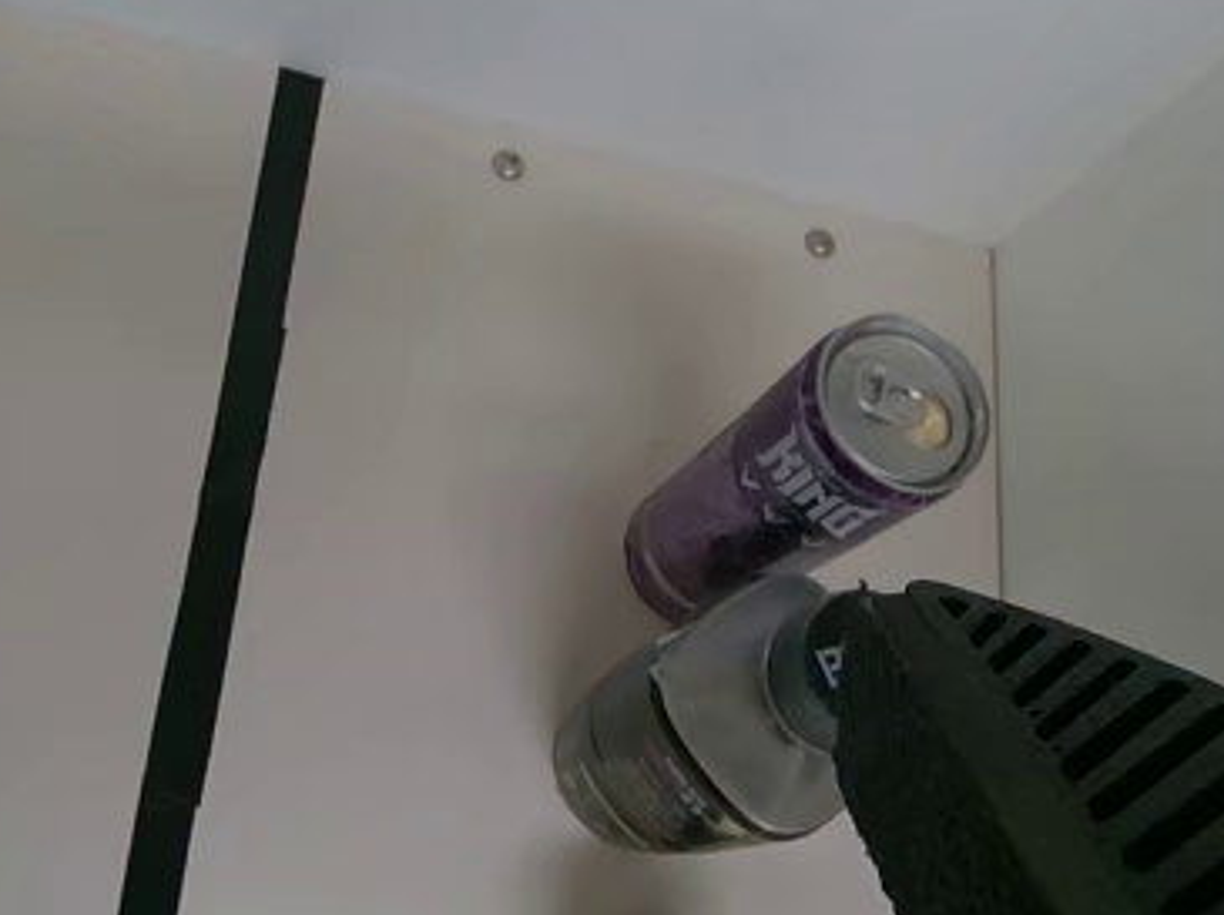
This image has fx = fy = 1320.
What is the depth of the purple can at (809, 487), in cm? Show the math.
True size ≈ 5.1 cm
Opposite edges: (761, 399), (843, 549)
Size in the image = sqrt((843 - 761)^2 + (549 - 399)^2) = 171 px
Depth = focal length * true size / size in the image = 1320 * 5.1 / 171 = 39.4 cm
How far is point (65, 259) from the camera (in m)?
0.480
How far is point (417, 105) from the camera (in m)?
0.539
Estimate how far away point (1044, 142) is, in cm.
52.6
